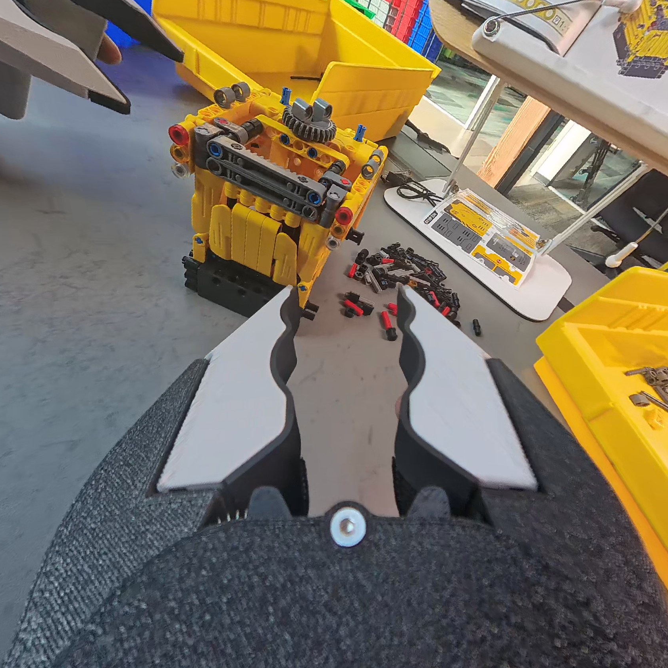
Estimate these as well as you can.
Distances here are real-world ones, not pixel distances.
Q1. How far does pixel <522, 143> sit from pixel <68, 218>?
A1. 103.9 inches

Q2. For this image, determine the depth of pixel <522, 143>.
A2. 80.5 inches

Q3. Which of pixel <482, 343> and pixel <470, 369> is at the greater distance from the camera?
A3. pixel <482, 343>

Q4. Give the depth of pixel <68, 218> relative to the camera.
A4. 8.4 inches

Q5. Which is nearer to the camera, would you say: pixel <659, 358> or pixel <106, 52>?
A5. pixel <106, 52>

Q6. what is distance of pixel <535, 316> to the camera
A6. 12.0 inches

